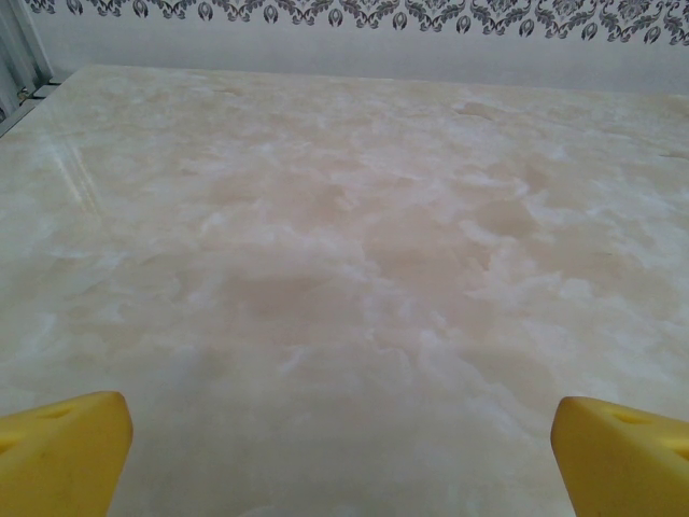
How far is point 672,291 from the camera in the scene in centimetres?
22.5

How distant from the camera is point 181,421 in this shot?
16.7 centimetres

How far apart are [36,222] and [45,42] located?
274 mm

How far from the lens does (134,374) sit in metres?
0.18

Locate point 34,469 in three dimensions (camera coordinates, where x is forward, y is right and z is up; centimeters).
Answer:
(6.7, -4.8, -3.3)

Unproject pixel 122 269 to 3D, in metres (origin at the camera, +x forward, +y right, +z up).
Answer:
(0.222, -0.113, -0.004)

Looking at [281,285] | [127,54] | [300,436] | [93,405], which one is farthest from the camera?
[127,54]

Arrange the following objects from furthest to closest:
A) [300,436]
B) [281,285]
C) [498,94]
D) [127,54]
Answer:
[127,54]
[498,94]
[281,285]
[300,436]

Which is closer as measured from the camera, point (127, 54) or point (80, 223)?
point (80, 223)

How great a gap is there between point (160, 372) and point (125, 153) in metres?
0.19

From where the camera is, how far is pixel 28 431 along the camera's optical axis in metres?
0.07

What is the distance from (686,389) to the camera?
0.18 m

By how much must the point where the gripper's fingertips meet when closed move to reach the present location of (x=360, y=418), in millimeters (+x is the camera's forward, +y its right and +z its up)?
(77, 8, -29)

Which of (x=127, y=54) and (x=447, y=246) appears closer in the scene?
(x=447, y=246)

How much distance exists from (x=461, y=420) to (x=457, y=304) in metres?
0.06

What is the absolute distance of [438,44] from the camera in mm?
402

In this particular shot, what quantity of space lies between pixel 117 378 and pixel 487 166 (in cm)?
26.4

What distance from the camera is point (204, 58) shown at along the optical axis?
416 millimetres

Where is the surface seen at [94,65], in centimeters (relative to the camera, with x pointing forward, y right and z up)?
(40.1, -23.3, 18.8)

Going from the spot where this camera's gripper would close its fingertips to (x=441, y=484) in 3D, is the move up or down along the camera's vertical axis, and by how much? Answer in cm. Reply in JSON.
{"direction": "down", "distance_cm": 4.7}

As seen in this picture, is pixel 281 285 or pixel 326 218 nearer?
pixel 281 285

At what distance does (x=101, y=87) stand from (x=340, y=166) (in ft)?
0.78

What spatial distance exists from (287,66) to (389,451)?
1.238ft

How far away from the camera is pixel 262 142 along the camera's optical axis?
315mm

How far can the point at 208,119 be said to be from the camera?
13.26 inches

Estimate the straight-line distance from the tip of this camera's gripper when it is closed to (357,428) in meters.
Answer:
0.08

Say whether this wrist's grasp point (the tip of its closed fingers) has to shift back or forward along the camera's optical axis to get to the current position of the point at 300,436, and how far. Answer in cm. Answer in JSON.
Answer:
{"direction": "forward", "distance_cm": 7.1}
